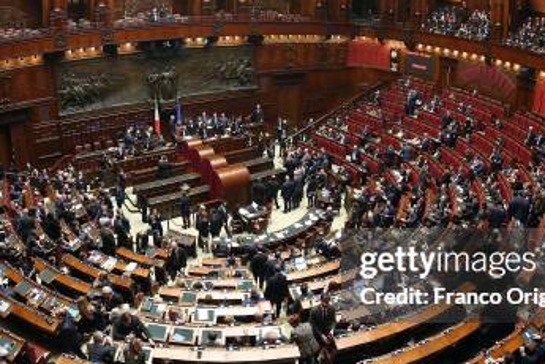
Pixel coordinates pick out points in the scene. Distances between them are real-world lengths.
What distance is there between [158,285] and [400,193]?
618 centimetres

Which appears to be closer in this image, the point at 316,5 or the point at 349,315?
the point at 349,315

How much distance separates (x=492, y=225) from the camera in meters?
10.7

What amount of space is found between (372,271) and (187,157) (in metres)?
9.39

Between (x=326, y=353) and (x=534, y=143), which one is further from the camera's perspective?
(x=534, y=143)

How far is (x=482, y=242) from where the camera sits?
32.1 feet

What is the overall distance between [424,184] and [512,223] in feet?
11.1

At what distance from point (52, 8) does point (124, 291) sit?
38.6 ft

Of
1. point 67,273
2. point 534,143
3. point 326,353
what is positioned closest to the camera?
point 326,353

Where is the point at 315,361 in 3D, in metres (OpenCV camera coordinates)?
(0.56, 2.37, 7.97)

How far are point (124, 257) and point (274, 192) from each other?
5.58m

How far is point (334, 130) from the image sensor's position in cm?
1994

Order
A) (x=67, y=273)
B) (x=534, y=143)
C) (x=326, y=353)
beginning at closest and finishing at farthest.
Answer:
(x=326, y=353)
(x=67, y=273)
(x=534, y=143)

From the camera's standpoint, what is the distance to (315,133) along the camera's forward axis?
65.8 ft

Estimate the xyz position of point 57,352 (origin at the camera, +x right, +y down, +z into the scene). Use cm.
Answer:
(-298, 235, 822)

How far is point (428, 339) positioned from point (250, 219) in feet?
22.9

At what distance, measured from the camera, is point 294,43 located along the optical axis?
22510 millimetres

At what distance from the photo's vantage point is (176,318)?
327 inches

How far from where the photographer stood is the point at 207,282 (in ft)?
32.4

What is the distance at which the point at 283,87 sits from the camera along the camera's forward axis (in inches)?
895

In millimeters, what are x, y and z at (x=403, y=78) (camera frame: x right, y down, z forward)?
(4915, -3895, 22466)

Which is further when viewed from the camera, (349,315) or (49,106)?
(49,106)

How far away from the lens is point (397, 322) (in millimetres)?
8004
